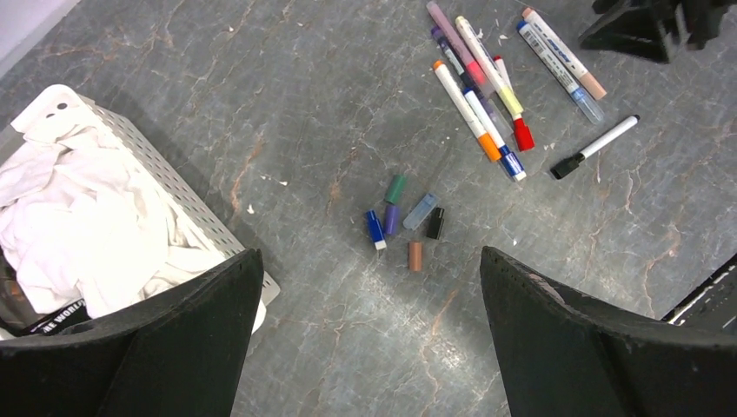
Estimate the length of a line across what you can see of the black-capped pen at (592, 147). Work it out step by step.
Physical size ≈ 10.7 cm
Opposite edges: (552, 175), (639, 117)
Apparent size = √((639 - 552)² + (175 - 117)²) = 105 px
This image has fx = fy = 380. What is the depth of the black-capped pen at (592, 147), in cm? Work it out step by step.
Depth = focal length · physical size / apparent size = 380 · 10.7 / 105 = 38.7 cm
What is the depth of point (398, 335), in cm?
40.3
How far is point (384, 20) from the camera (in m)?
0.411
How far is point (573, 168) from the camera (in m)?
0.385
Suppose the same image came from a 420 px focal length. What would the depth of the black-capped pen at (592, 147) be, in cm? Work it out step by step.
Depth = focal length · physical size / apparent size = 420 · 10.7 / 105 = 42.8 cm
